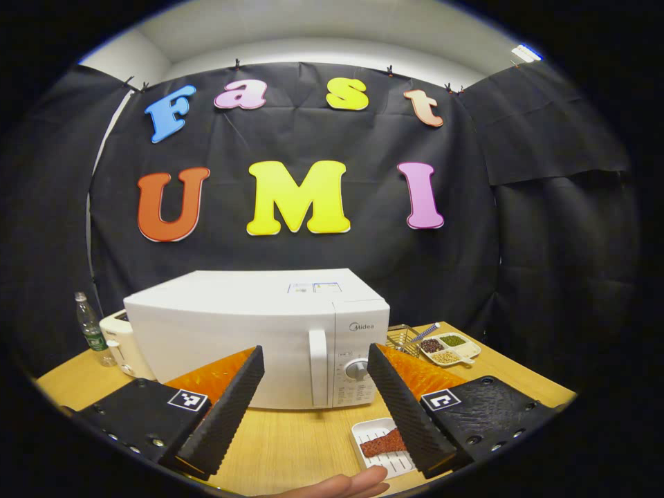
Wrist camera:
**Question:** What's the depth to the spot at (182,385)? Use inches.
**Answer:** Depth: 2.7 inches.

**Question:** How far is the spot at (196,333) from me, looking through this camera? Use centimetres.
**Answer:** I'd estimate 22.8 centimetres.

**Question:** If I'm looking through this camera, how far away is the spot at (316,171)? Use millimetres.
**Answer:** Estimated at 704 millimetres.

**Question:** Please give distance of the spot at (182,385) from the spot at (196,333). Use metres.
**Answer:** They're about 0.195 metres apart.

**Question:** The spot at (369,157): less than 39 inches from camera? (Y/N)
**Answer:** Y

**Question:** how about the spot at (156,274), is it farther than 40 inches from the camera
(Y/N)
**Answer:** N

